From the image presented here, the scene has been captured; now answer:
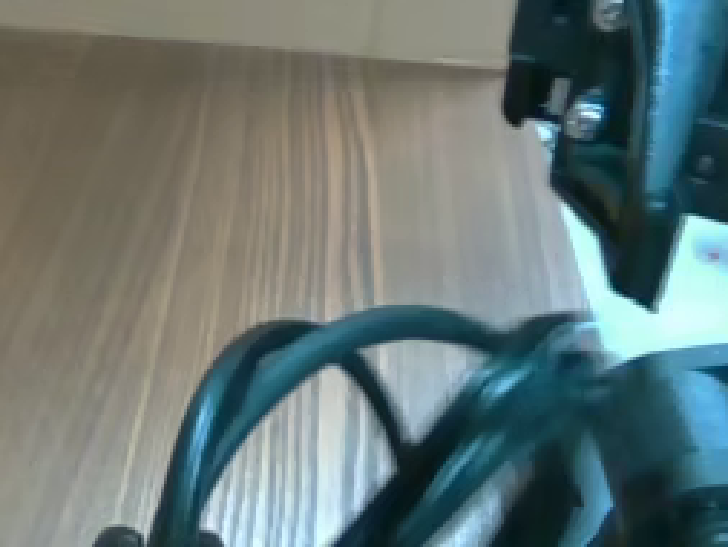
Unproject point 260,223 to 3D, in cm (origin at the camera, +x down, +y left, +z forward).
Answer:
(-3.7, 7.7, 68.6)

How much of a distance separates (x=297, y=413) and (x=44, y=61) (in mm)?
448

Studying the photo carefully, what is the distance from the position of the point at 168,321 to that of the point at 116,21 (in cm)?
38.5

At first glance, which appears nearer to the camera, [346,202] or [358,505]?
[358,505]

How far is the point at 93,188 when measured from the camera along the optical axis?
2.251 feet

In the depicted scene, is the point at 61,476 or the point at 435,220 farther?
the point at 435,220

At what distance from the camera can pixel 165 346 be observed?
1.907ft

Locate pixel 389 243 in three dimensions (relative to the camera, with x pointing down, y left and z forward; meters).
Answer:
(-0.022, -0.016, 0.692)

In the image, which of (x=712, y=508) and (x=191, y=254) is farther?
(x=191, y=254)

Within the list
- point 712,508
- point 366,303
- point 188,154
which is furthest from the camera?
point 188,154

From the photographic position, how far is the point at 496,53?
0.893 metres

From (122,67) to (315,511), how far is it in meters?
0.478

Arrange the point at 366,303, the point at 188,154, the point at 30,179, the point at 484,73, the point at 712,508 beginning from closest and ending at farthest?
the point at 712,508, the point at 366,303, the point at 30,179, the point at 188,154, the point at 484,73

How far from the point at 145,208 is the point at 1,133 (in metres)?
0.156

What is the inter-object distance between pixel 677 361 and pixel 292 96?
485 millimetres

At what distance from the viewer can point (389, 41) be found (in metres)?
0.879

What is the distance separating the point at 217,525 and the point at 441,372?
178 mm

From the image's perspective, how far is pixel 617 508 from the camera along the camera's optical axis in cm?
39.9

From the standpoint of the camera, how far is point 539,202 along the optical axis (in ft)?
2.471

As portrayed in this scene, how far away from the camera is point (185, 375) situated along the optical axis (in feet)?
1.857

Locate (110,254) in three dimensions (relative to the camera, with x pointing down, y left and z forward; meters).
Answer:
(-0.013, 0.177, 0.634)

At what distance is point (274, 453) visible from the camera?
1.757ft

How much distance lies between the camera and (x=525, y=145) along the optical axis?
810 millimetres
